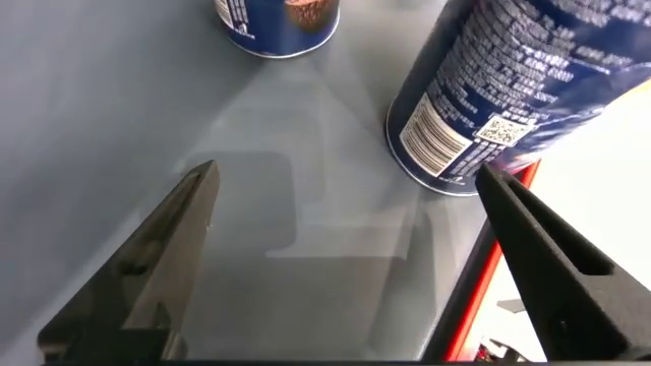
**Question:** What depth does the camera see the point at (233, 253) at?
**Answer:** about 14.3cm

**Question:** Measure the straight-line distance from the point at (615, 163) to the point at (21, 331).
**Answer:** about 28.1cm

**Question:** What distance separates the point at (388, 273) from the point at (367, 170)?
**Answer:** about 4.8cm

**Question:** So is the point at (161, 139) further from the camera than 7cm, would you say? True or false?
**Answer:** true

